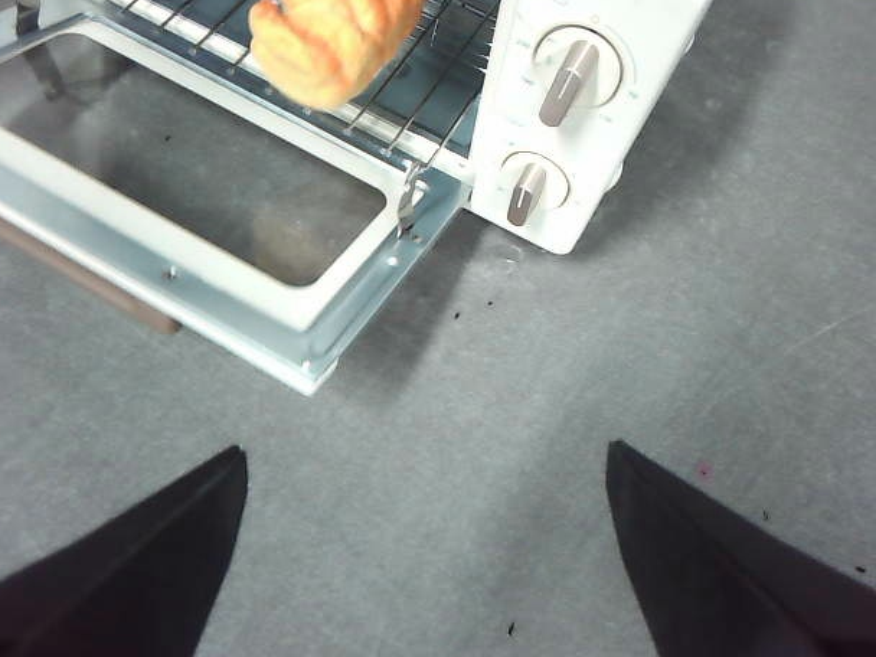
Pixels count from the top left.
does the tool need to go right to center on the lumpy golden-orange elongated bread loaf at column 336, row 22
No
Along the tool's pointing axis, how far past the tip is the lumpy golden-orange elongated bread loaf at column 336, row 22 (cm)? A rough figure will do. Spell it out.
Twenty-three centimetres
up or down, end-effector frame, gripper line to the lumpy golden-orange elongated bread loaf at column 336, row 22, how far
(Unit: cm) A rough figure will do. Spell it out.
Nine centimetres up
